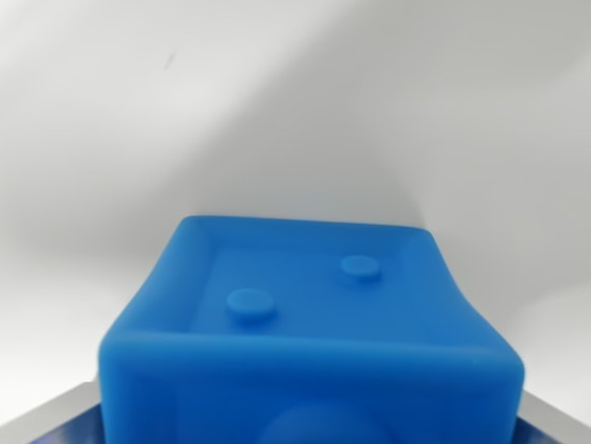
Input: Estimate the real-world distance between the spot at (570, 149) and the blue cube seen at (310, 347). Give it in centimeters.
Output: Around 7.1 cm.
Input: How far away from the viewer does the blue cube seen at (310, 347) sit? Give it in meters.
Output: Looks like 0.072 m.
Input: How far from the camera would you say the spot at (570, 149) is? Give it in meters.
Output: About 0.106 m from the camera.
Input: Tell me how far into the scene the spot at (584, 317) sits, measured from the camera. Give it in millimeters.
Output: 118 mm from the camera.
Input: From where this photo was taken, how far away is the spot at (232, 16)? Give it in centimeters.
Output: Maybe 10.0 cm.
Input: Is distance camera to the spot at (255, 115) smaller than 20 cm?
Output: yes
